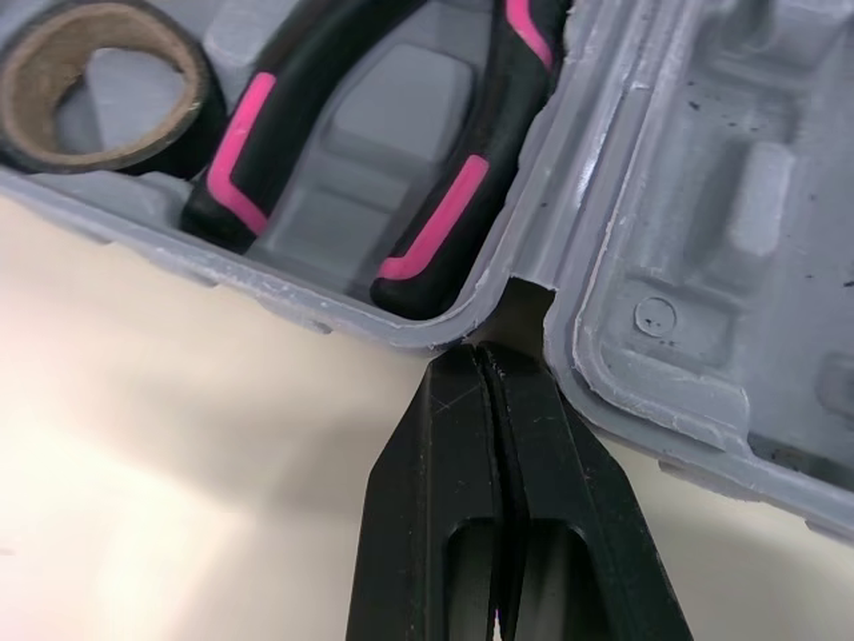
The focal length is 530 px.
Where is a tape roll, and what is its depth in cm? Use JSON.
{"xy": [46, 59], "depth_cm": 11.0}
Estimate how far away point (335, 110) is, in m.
0.109
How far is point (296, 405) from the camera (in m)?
0.099
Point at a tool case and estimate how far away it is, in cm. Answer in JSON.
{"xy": [677, 207], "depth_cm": 10.0}
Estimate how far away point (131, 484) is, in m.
0.099
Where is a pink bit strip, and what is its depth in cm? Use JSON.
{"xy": [404, 267], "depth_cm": 9.0}
